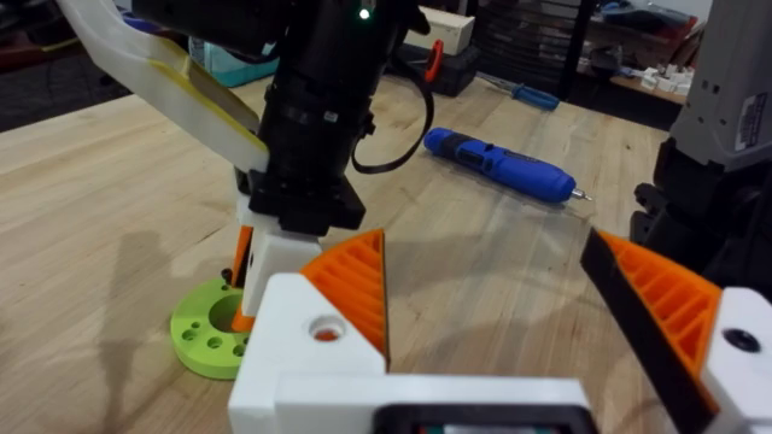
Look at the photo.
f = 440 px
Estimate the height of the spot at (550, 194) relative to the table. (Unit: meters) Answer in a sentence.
Its height is 0.020 m.
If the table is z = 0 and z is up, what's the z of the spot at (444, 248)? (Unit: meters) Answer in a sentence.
It's 0.000 m up.
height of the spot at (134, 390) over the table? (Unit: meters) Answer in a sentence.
Its height is 0.000 m.
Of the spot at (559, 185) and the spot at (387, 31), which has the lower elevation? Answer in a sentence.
The spot at (559, 185) is lower.
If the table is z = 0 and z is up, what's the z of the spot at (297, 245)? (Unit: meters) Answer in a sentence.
It's 0.113 m up.
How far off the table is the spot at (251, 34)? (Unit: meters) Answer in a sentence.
Its height is 0.215 m.
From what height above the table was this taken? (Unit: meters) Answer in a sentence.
It's 0.275 m up.
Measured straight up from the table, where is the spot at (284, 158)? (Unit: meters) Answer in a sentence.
Its height is 0.156 m.
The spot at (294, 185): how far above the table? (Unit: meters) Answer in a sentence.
Its height is 0.143 m.
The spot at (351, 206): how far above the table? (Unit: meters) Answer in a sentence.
It's 0.135 m up.
